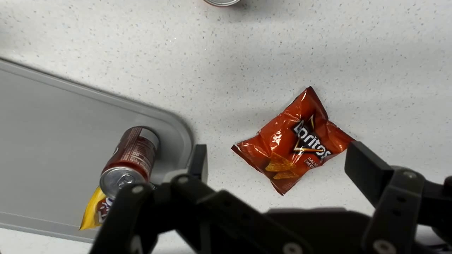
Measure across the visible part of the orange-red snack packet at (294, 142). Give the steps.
Physical span: about 13.5 cm
Edges: (258, 171), (328, 117)
Apparent span = sqrt((328 - 258)^2 + (171 - 117)^2) = 88 px
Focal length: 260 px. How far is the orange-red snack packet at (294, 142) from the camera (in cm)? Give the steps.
Depth = focal length * physical span / apparent span = 260 * 13.5 / 88 = 39.9 cm
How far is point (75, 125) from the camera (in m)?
0.389
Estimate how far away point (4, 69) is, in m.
0.342
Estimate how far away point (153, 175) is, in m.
0.439
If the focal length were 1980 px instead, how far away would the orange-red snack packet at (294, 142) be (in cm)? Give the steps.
Depth = focal length * physical span / apparent span = 1980 * 13.5 / 88 = 303.8 cm
